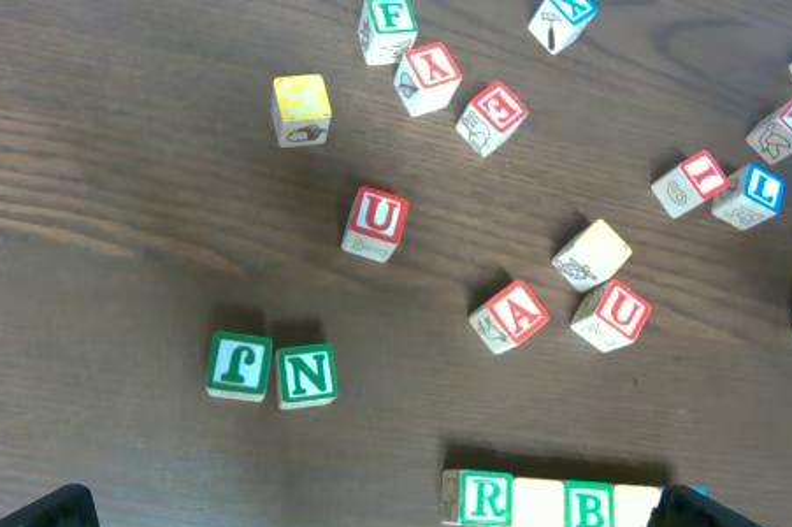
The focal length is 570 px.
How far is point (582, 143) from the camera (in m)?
0.412
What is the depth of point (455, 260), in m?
0.366
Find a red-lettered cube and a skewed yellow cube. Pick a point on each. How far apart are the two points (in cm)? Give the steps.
Red-lettered cube: at (378, 213), depth ≈ 33.0 cm
Skewed yellow cube: at (301, 102), depth ≈ 33.9 cm
Difference in the image plane ≈ 8.2 cm
Depth difference = 33.9 - 33.0 = 0.9 cm
Total distance = √(difference in the image plane² + depth difference²) = √(8.2² + 0.9²) = 8.2 cm
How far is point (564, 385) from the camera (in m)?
0.360
